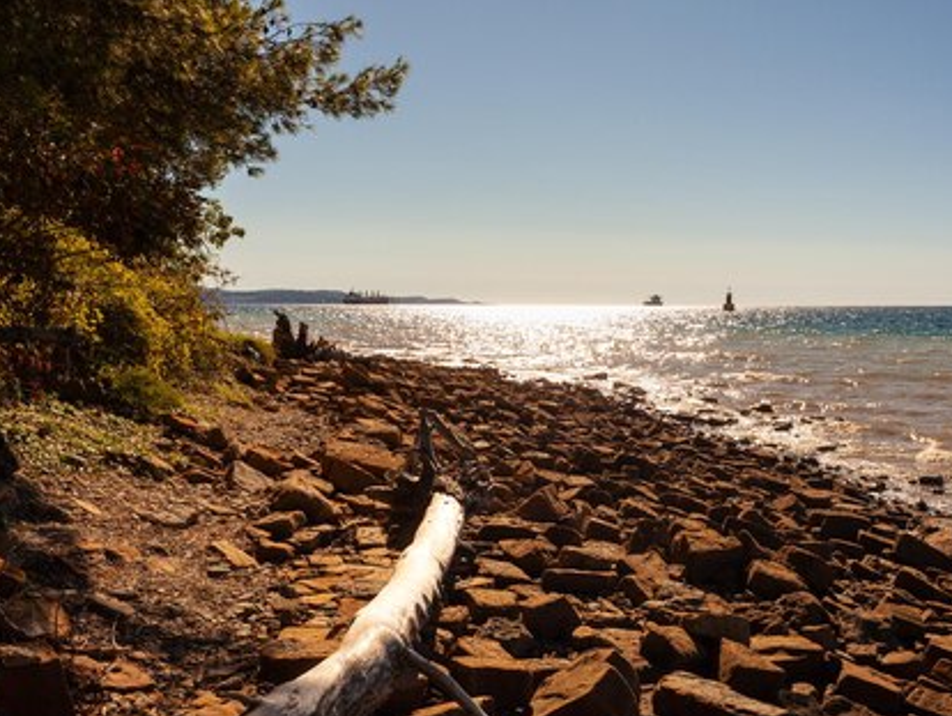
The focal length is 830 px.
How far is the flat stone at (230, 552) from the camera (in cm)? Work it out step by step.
Opposite edges: (214, 541), (250, 567)
True size ≈ 34.4 cm
Apparent size = sqrt((250 - 214)^2 + (567 - 541)^2) = 44 px
Distance = focal length * true size / apparent size = 830 * 34.4 / 44 = 648.9 cm
